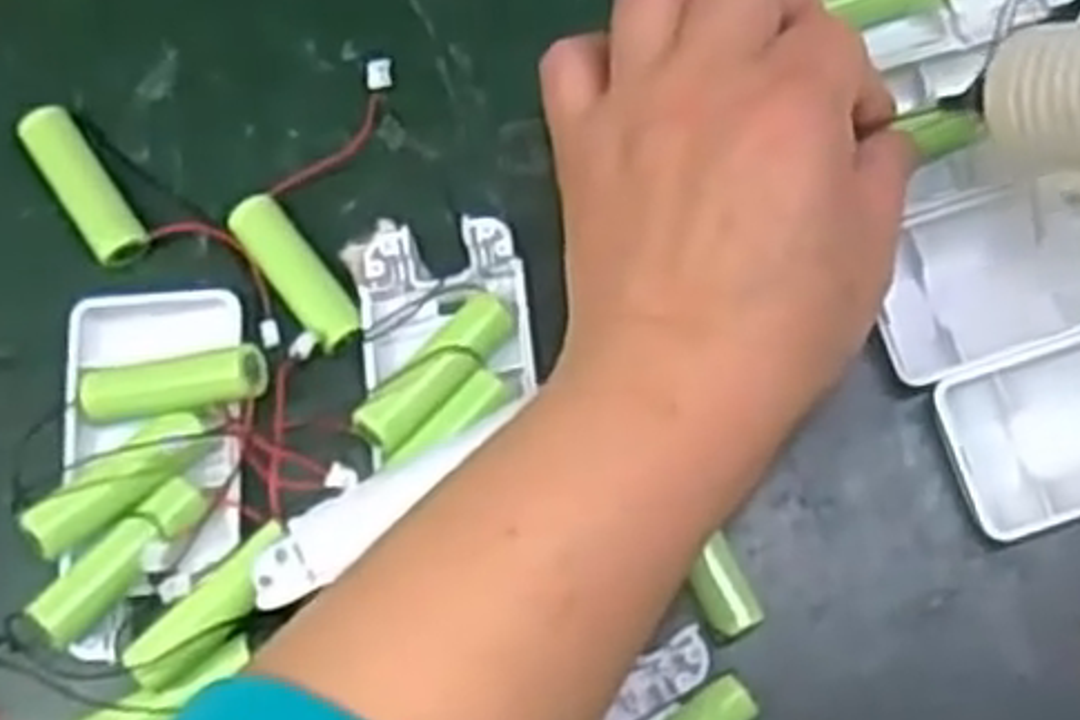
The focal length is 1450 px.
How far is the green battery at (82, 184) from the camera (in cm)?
41.3
